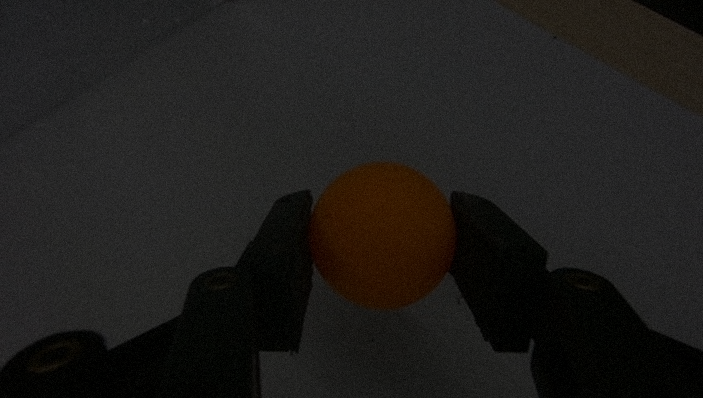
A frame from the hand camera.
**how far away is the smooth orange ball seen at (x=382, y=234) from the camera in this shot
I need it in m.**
about 0.079 meters

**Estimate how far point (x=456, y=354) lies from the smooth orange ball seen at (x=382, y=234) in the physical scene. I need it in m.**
about 0.089 meters

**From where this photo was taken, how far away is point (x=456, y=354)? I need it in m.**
about 0.141 meters

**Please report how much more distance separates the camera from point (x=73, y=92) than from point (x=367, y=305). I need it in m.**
about 0.101 meters

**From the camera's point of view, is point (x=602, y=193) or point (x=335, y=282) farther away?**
point (x=602, y=193)

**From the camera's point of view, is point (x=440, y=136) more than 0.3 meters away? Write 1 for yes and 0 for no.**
0

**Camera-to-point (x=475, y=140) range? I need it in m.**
about 0.182 meters

